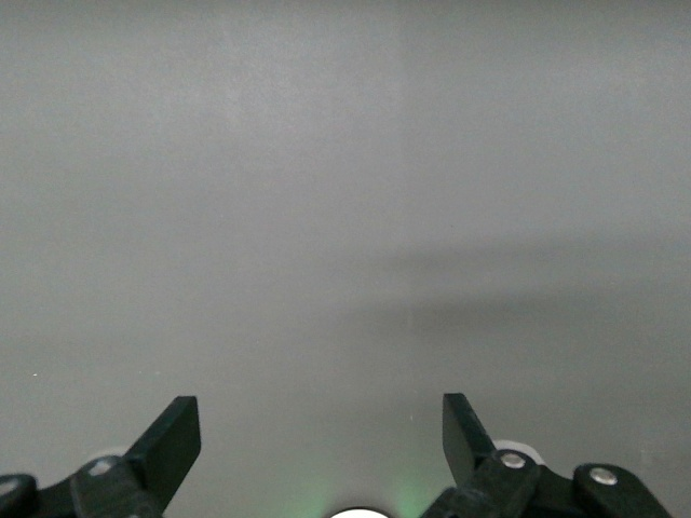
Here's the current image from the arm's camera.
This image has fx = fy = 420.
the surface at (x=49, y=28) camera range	50.9 cm
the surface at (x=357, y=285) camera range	58.2 cm
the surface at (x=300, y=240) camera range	56.8 cm
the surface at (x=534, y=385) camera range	61.4 cm
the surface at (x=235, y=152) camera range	54.1 cm
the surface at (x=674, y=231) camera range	55.5 cm
